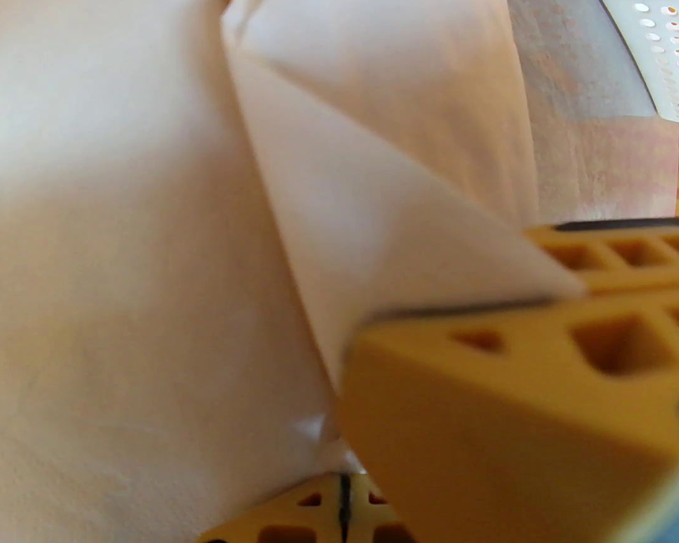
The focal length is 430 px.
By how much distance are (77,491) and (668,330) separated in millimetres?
85

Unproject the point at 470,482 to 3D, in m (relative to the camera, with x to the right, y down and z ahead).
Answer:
(0.012, 0.020, 0.034)

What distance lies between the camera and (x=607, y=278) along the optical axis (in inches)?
1.77

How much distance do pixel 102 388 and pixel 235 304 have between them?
0.025 meters

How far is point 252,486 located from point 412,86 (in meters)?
0.083

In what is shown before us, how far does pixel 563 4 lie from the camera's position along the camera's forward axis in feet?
0.379

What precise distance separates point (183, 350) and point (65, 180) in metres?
0.030

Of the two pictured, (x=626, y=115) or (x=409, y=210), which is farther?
(x=626, y=115)

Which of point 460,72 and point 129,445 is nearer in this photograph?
point 129,445

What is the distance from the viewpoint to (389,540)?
0.226 feet

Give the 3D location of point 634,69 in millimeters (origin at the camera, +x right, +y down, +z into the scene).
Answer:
(185, -126, 187)

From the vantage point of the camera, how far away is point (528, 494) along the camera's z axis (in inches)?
1.15

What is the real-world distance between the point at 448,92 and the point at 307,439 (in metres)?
0.076

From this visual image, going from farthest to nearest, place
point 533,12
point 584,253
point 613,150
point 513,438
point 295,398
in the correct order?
point 613,150, point 533,12, point 295,398, point 584,253, point 513,438

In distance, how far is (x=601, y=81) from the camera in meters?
0.148

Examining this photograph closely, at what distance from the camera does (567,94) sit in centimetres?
12.5

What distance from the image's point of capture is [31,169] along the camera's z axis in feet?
0.133

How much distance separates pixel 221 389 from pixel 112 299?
0.024 meters

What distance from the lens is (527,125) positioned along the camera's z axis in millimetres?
107

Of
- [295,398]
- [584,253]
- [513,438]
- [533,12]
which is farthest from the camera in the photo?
[533,12]

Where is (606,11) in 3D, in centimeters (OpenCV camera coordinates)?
(13.9, -13.5, 14.9)

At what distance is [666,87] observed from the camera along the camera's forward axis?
7.29 inches
